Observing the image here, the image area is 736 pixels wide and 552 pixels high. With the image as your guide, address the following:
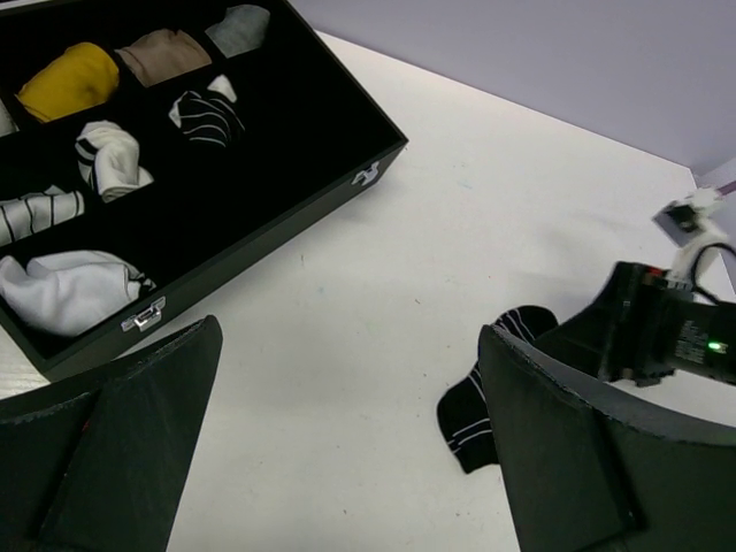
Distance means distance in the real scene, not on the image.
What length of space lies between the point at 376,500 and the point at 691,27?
2.173 feet

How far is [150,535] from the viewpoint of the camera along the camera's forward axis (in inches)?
4.06

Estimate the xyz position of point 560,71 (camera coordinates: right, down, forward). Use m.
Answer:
(0.269, -0.286, 0.617)

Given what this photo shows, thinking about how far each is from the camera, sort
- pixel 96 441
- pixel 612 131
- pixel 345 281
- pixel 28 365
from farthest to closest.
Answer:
1. pixel 612 131
2. pixel 345 281
3. pixel 28 365
4. pixel 96 441

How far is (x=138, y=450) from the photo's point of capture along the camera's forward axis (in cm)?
9.7

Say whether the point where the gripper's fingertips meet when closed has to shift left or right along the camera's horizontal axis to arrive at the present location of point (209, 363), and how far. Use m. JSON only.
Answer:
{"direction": "left", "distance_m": 0.043}

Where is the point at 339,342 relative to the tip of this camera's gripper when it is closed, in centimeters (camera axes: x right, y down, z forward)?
(-1.9, 4.1, 27.0)

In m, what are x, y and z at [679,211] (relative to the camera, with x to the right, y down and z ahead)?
(0.256, -0.056, 0.364)

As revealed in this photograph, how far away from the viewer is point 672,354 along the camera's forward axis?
1.147 ft

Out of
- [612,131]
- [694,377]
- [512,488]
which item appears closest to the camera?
[512,488]

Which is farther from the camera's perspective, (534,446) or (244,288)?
(244,288)

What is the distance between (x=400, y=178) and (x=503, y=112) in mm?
238

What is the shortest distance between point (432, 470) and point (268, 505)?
15.1 centimetres

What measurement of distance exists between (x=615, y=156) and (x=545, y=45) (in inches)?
9.99

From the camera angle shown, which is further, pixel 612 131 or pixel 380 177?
pixel 612 131

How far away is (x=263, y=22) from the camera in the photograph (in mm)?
456

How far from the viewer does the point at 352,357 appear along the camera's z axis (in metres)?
0.418

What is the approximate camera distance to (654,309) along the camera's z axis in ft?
1.149

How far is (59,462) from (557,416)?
3.52 inches

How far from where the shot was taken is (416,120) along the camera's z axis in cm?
57.0

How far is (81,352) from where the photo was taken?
0.270 m

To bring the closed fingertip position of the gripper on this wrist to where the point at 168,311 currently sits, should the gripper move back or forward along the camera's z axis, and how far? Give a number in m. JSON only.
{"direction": "forward", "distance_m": 0.189}

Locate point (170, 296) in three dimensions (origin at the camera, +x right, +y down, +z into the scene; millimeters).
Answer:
(-133, 12, 305)

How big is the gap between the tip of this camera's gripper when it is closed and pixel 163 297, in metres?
0.196

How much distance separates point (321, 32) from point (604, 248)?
476mm

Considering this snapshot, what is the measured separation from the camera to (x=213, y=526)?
32.6cm

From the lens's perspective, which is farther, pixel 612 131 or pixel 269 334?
pixel 612 131
